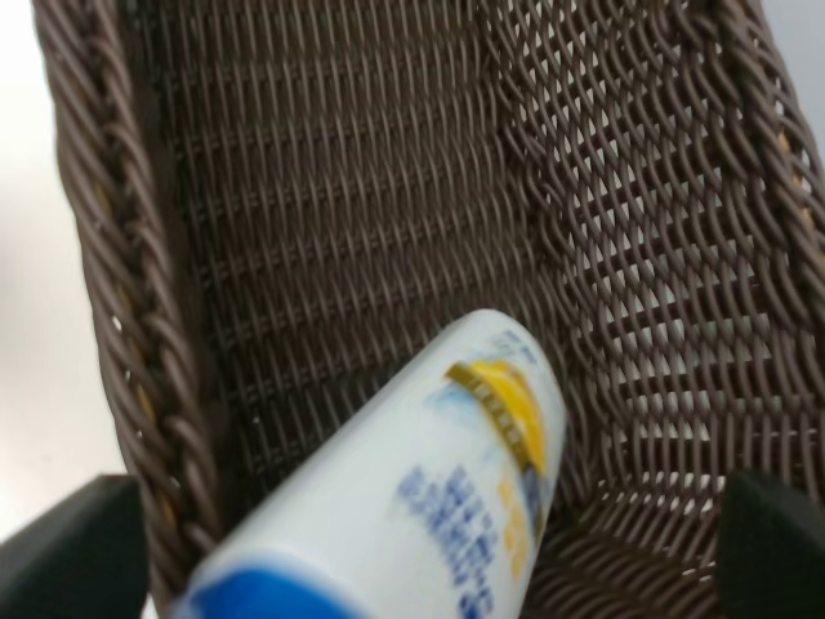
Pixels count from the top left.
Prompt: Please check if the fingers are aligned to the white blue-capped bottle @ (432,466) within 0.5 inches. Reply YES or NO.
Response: NO

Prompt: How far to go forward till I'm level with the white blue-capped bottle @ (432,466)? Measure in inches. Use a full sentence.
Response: The axial distance from the jaws to the white blue-capped bottle @ (432,466) is 2.0 inches.

